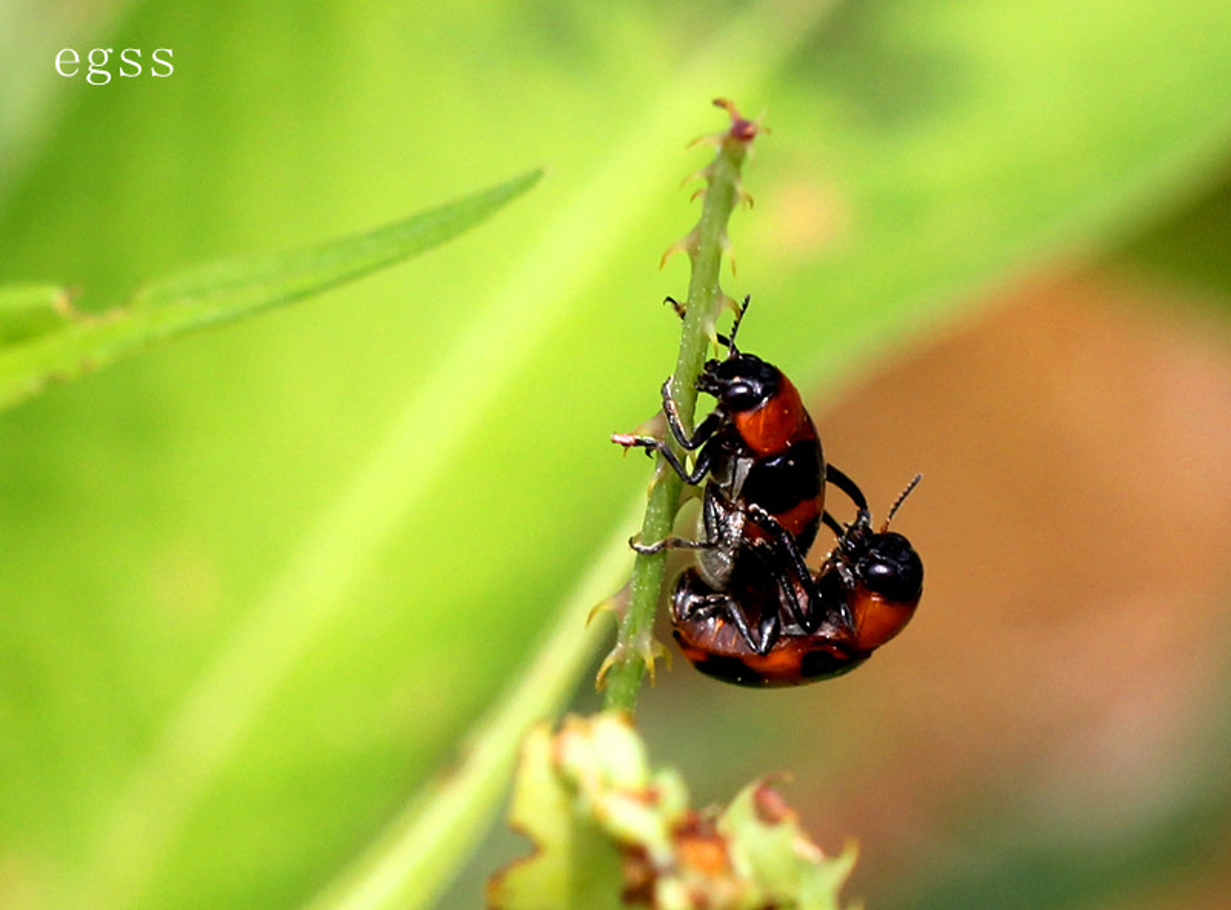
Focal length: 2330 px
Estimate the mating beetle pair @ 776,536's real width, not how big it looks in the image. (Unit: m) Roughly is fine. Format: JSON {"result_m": 0.01}
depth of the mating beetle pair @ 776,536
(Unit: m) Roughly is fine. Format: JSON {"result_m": 0.07}
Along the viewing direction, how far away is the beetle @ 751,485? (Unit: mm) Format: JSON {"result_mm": 71}
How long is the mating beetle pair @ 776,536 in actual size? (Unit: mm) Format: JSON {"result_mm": 13}
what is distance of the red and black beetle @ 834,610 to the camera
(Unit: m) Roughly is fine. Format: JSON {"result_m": 0.08}
